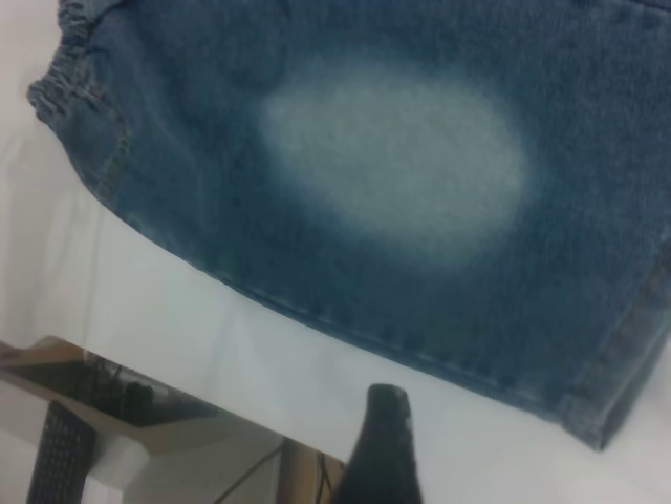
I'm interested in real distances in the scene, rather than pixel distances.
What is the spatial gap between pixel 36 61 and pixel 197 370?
0.34 meters

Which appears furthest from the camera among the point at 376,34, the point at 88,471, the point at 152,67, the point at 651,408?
the point at 88,471

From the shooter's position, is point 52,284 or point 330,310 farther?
point 52,284

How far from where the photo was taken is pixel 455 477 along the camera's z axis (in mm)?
324

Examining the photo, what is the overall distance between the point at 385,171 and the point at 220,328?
0.522ft

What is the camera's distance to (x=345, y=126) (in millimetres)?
375

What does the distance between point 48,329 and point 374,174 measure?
0.35 metres

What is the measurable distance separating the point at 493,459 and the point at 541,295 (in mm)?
84

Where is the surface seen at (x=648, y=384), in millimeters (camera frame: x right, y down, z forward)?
(136, 54, 274)

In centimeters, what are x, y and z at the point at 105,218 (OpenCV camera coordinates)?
(-17.9, -3.1, 51.3)

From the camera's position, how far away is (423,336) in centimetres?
33.6

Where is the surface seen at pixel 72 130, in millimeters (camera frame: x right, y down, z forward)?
(-212, -105, 532)

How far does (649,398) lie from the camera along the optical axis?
10.77 inches

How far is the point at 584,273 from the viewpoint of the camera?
290mm

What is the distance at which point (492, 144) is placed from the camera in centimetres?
32.1

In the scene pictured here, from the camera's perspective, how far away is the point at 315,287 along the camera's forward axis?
0.38 metres

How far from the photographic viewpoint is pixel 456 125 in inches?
13.10

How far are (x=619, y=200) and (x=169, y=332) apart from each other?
31.1 centimetres

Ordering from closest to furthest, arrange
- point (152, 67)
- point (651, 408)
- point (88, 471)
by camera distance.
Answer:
point (651, 408), point (152, 67), point (88, 471)

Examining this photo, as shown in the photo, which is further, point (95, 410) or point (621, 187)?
point (95, 410)

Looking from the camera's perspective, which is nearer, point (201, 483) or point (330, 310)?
point (330, 310)

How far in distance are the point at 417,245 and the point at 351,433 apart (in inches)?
4.43

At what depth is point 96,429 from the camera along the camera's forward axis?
3.544 ft
